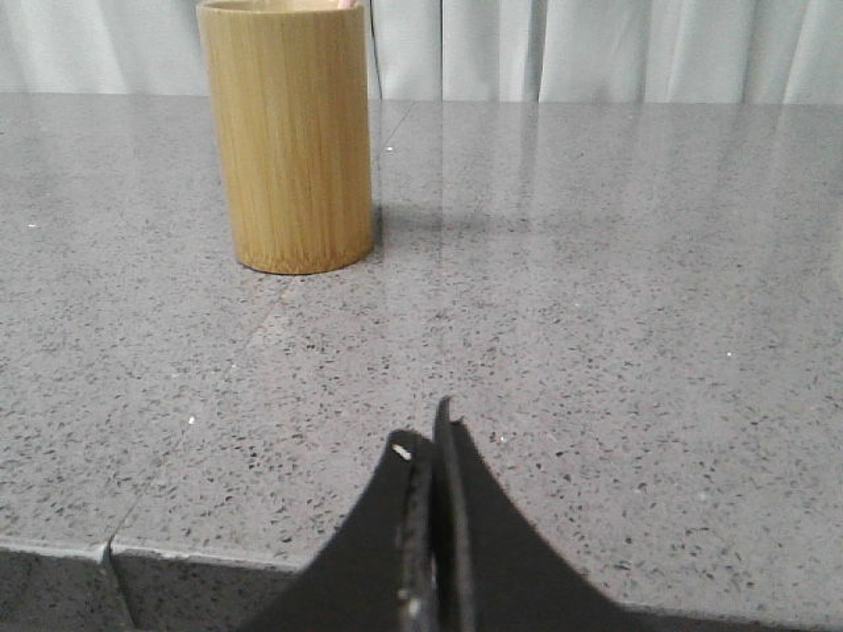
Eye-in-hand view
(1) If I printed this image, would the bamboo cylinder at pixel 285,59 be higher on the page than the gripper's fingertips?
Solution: yes
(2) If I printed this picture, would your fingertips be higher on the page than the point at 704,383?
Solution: no
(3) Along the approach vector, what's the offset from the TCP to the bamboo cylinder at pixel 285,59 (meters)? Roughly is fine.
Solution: 0.22
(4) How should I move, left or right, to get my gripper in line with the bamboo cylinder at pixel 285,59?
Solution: left
